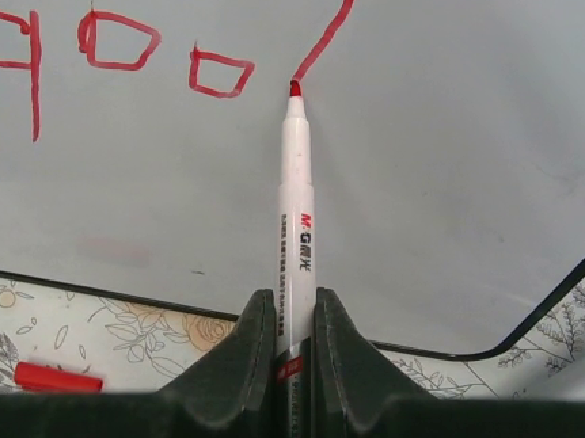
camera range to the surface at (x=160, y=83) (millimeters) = 169
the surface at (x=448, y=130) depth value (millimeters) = 168
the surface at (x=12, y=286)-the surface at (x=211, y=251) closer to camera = surface at (x=211, y=251)
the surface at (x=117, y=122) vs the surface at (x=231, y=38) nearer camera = surface at (x=231, y=38)
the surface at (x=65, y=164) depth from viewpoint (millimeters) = 207
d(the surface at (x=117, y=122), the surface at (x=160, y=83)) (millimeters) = 27
